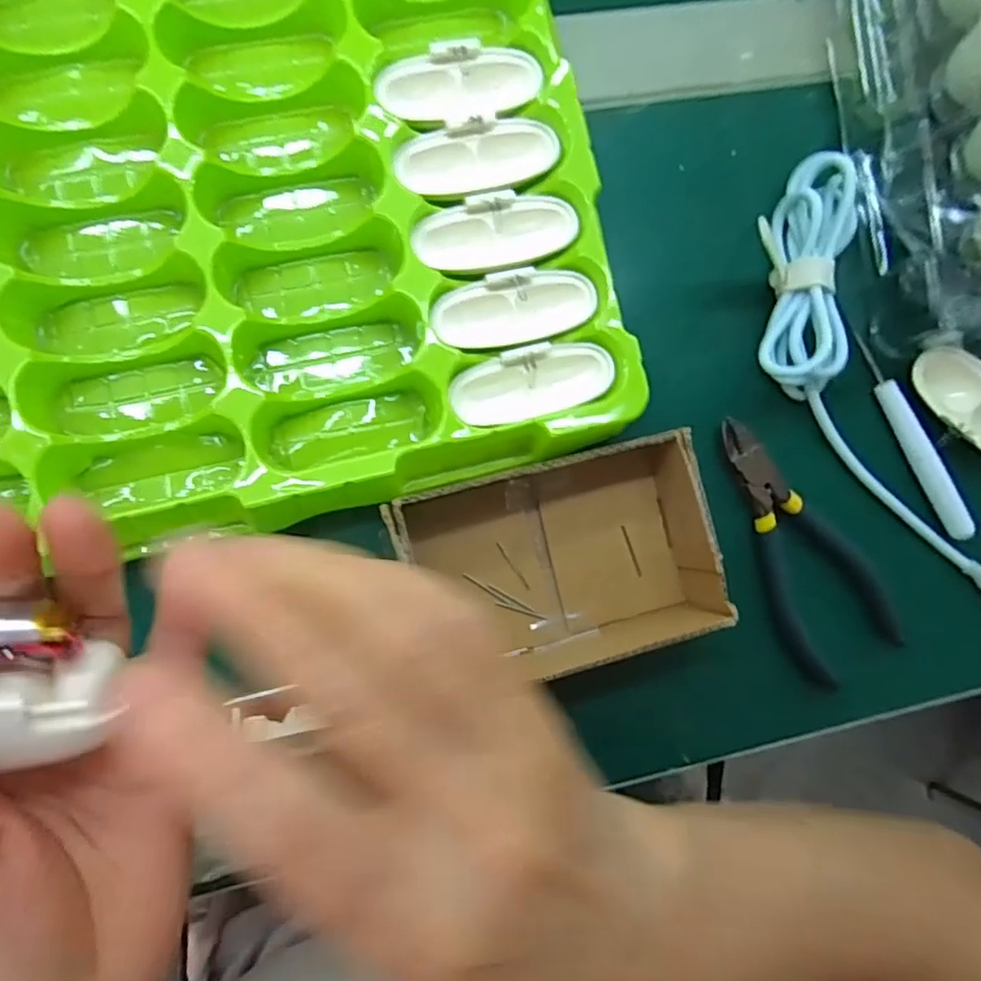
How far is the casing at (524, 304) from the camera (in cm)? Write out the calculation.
Endpoints: (429, 323), (597, 291)
Actual size ≈ 6.9 cm
Size in pixels = √((597 − 429)² + (323 − 291)²) = 171 px
Focal length ≈ 610 px
Distance = focal length × actual size / size in pixels = 610 × 6.9 / 171 = 24.6 cm
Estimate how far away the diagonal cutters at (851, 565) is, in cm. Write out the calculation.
Endpoints: (741, 422), (885, 640)
Actual size ≈ 11.7 cm
Size in pixels = √((885 − 741)² + (640 − 422)²) = 261 px
Distance = focal length × actual size / size in pixels = 610 × 11.7 / 261 = 27.3 cm
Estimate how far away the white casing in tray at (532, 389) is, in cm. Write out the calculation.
Endpoints: (450, 403), (615, 362)
Actual size ≈ 6.9 cm
Size in pixels = √((615 − 450)² + (403 − 362)²) = 170 px
Distance = focal length × actual size / size in pixels = 610 × 6.9 / 170 = 24.8 cm
